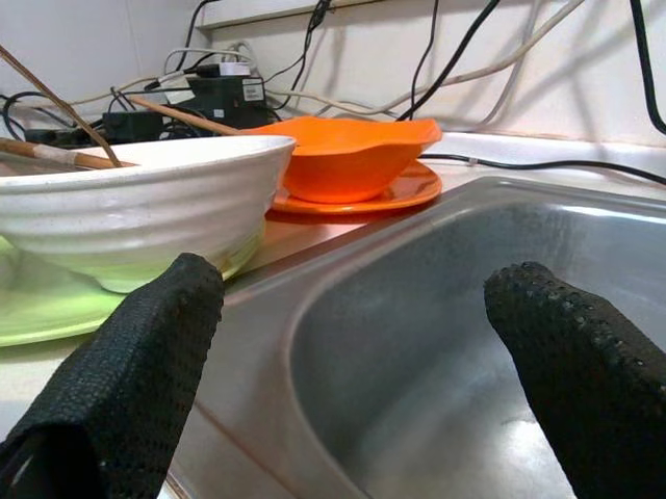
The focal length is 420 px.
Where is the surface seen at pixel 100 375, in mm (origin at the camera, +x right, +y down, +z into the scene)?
(-33, 19, 59)

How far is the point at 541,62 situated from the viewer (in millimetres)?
459

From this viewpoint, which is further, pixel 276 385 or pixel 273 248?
pixel 273 248

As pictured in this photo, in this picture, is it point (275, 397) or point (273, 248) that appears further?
point (273, 248)

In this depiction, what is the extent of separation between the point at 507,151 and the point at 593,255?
0.18m

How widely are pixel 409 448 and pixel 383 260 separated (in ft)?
0.52

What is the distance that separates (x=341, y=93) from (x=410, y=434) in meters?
0.51

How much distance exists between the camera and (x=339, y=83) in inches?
25.74

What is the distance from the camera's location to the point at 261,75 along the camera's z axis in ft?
2.51

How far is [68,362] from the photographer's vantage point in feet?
0.20

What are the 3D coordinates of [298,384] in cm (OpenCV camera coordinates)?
(-1.4, 5.8, 17.4)

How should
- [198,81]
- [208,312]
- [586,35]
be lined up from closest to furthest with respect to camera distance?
[208,312] < [586,35] < [198,81]

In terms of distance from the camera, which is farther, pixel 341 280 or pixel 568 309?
pixel 341 280

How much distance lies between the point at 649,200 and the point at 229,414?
395 mm

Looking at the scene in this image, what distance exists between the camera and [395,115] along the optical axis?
58.0 centimetres

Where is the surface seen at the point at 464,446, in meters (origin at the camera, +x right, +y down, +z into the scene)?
(0.112, 0.171, 0.352)

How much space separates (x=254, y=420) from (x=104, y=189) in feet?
0.31

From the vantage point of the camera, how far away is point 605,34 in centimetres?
41.6

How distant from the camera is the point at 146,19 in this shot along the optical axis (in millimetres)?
758

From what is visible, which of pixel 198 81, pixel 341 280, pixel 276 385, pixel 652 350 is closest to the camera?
pixel 652 350

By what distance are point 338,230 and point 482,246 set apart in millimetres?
144

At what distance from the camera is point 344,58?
2.071 ft

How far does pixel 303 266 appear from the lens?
257mm
